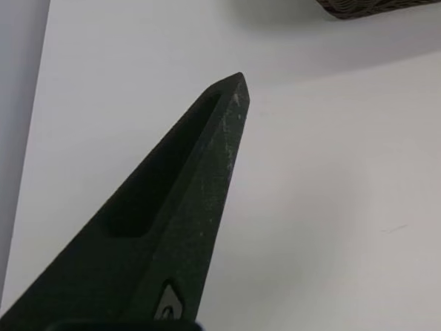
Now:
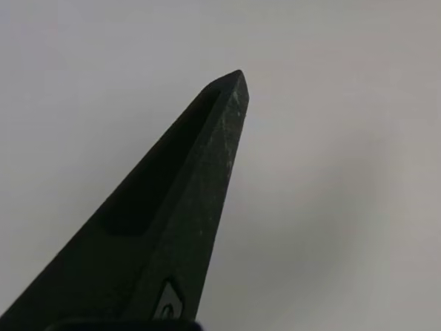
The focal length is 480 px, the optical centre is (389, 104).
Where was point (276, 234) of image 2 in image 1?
[297, 317]
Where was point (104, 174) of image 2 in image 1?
hidden
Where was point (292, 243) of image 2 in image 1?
[311, 326]
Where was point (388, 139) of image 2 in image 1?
[400, 231]
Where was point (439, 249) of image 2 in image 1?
out of view
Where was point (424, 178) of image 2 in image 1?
[432, 269]
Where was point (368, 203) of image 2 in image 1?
[381, 291]
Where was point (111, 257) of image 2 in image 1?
on the gripper
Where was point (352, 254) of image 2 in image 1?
out of view
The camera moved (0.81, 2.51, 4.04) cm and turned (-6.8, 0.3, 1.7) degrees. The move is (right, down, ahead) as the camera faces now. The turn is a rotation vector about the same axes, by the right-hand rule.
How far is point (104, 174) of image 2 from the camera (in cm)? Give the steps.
Same point in image 1: hidden, so can't triangulate
Estimated depth: about 30.0 cm
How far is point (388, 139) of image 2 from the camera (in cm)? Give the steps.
Same point in image 1: (400, 231)
Lens distortion: small
Corrected for the turn = (400, 231) rotated by (6.8, -0.3, -1.7) degrees = (400, 171)
Disparity in y = 171 - 139 = 32 px
Pixels from centre = 171 - 104 = 67 px
Depth = (focal length * move down - pixels from centre * move ahead) / disparity = (480 * 2.51 - 67 * 4.04) / 32 = (1204.8 - 270.68) / 32 = 934.12 / 32 = 29.2 cm
